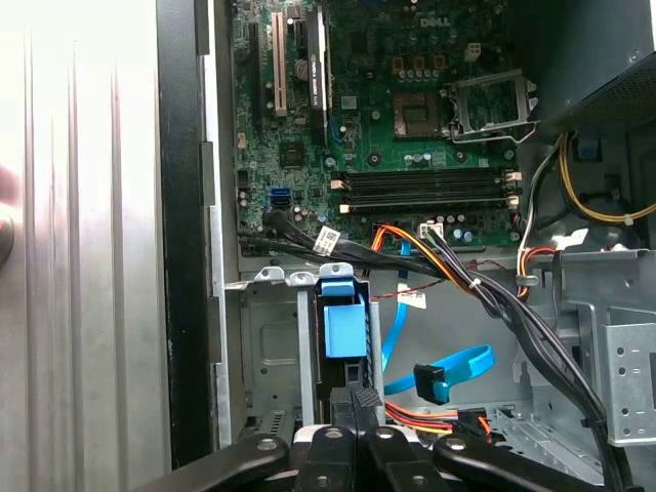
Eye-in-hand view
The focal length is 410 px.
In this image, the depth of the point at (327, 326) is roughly 20.6 centimetres.
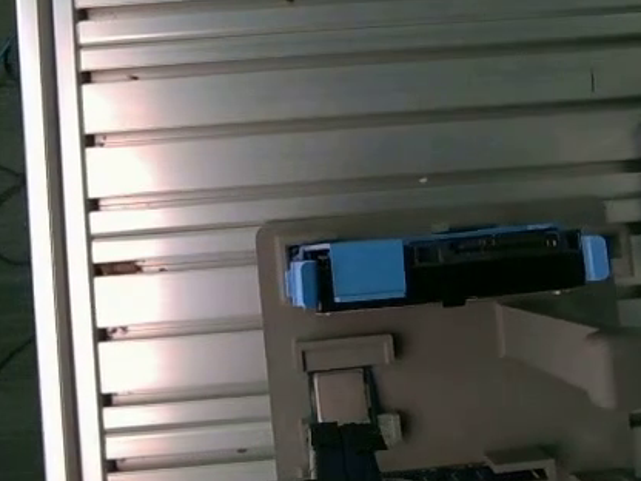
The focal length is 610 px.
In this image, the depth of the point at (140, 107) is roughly 37.5 centimetres.
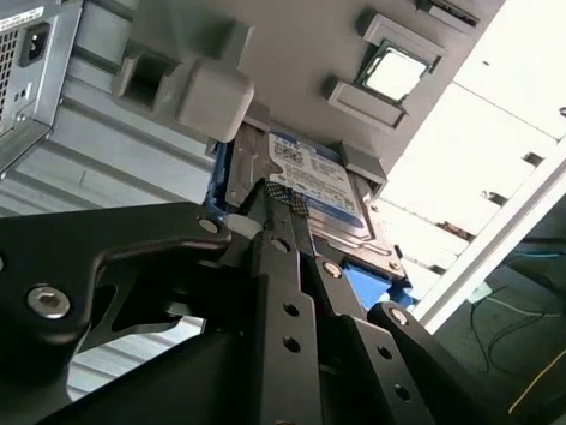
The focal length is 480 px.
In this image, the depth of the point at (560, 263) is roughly 142.5 centimetres.
